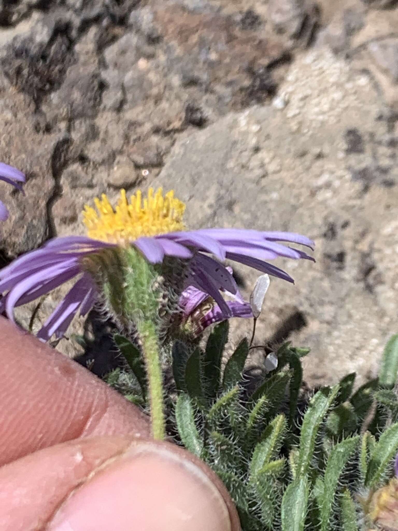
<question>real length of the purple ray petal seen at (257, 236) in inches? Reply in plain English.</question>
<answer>In the real world, the longest dimension of the purple ray petal seen at (257, 236) is about 0.5 inches.</answer>
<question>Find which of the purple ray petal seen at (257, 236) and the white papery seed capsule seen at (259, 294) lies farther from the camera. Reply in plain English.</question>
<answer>Between the purple ray petal seen at (257, 236) and the white papery seed capsule seen at (259, 294), the more distant from the lens is the white papery seed capsule.</answer>
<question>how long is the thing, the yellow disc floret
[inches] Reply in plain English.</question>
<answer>The estimate for the length of the yellow disc floret is 0.4 inches.</answer>
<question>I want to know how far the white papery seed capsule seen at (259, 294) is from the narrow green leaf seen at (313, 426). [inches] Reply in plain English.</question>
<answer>The estimated distance from the narrow green leaf seen at (313, 426) to the white papery seed capsule seen at (259, 294) is 0.9 inches.</answer>
